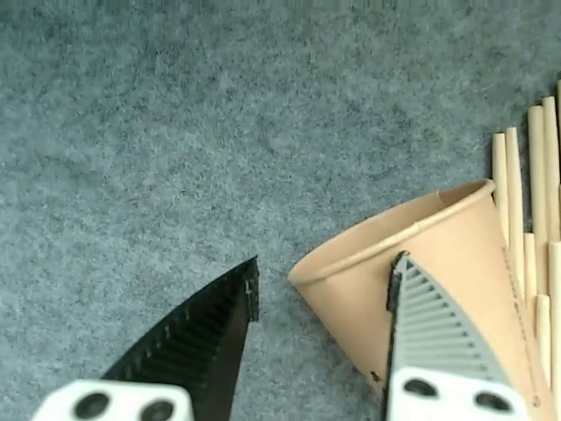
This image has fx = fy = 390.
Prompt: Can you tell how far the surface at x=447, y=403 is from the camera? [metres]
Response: roughly 0.071 m

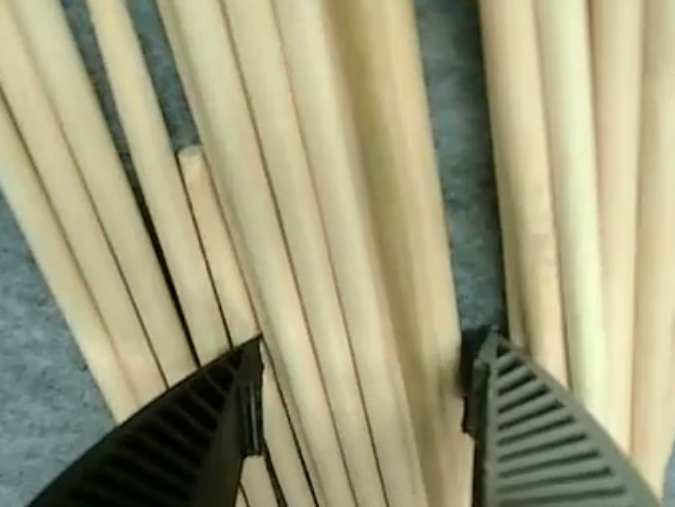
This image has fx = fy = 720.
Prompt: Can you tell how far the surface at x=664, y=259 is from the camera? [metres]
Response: roughly 0.107 m

